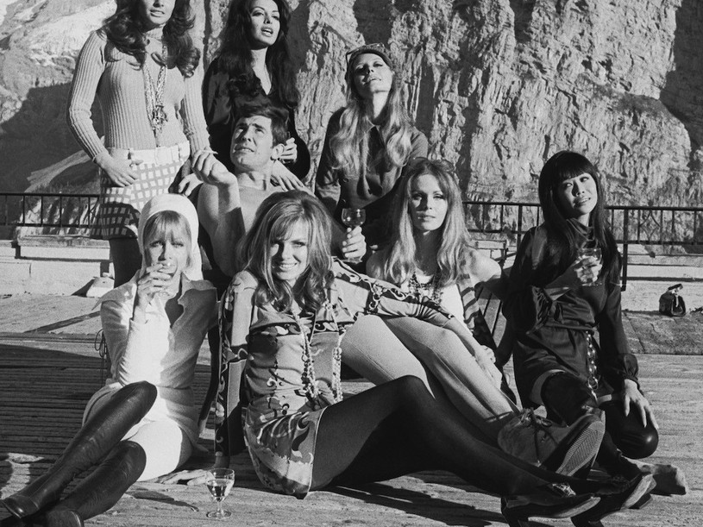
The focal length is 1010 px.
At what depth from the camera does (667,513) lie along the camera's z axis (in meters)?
3.54

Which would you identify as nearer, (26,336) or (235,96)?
(235,96)

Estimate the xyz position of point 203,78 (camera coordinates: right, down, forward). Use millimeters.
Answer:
(-834, -1038, 5599)

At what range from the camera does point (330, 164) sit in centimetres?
473

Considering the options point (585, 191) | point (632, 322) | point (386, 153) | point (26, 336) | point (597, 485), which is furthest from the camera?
point (632, 322)

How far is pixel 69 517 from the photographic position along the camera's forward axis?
118 inches

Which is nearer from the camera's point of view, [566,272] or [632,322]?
[566,272]

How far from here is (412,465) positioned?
3.47 meters

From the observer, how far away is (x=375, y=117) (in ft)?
15.6

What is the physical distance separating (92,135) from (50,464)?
139 cm

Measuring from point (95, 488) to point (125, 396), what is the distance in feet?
1.10

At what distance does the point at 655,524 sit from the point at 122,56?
9.46 ft

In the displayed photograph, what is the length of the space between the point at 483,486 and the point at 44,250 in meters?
9.86

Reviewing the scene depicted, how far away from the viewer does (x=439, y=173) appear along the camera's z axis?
4.03 meters

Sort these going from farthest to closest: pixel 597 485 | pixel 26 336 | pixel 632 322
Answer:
pixel 632 322 > pixel 26 336 > pixel 597 485

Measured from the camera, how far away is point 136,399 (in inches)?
131

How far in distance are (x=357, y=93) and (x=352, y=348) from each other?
4.89ft

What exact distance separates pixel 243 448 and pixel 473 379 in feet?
2.93

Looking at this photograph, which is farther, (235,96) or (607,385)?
(235,96)

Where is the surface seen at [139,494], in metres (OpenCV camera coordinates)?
(-0.74, 0.80, 3.53)

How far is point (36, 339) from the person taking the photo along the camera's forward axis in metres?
7.65

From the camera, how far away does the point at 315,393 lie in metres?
3.51

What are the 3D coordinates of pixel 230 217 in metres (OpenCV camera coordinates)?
(-0.50, -0.19, 4.18)
